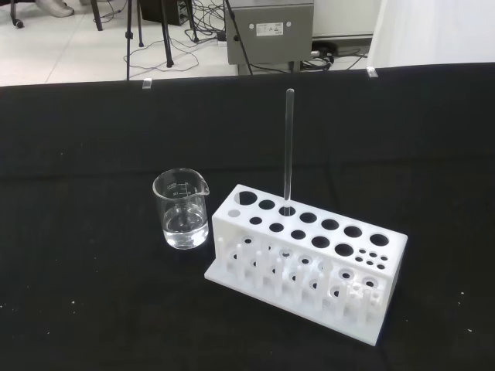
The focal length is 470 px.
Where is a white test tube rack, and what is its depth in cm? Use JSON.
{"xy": [305, 259], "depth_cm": 55.8}
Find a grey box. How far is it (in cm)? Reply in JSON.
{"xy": [270, 29], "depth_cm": 245.4}
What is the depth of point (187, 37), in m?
3.08
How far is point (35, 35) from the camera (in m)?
3.15
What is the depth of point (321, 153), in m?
0.84
